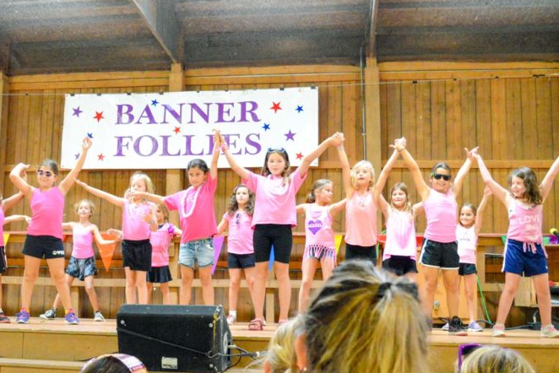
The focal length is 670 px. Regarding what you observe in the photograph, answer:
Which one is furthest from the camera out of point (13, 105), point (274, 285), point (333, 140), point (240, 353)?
point (13, 105)

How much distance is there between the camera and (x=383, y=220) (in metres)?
9.05

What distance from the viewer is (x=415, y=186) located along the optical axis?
9.31m

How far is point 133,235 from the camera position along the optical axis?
6.87 m

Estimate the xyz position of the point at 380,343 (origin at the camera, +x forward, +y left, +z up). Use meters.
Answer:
(1.03, -0.16, -0.24)

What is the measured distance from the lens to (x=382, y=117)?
9555 mm

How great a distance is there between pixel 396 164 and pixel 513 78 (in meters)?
2.03

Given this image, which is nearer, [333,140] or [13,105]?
[333,140]

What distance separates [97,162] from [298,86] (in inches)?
121

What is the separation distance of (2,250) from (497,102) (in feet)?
22.1

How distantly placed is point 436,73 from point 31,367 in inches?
274

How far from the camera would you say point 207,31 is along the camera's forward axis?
9.79m

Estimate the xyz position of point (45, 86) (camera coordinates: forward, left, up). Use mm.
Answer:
(10063, 3553, 1517)

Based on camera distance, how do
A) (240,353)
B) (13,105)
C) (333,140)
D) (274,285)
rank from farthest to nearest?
1. (13,105)
2. (274,285)
3. (333,140)
4. (240,353)

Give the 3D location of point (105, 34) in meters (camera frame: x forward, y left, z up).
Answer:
(9.70, 2.51, 2.20)

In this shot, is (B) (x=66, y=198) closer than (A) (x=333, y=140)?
No

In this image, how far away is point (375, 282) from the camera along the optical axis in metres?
1.09

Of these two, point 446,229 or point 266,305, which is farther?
point 266,305

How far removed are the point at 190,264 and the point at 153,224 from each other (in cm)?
86

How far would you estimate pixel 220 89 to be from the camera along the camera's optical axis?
970 cm

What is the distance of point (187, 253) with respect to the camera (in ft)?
21.7

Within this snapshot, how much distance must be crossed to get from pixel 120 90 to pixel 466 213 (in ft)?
17.2

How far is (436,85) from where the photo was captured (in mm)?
9612
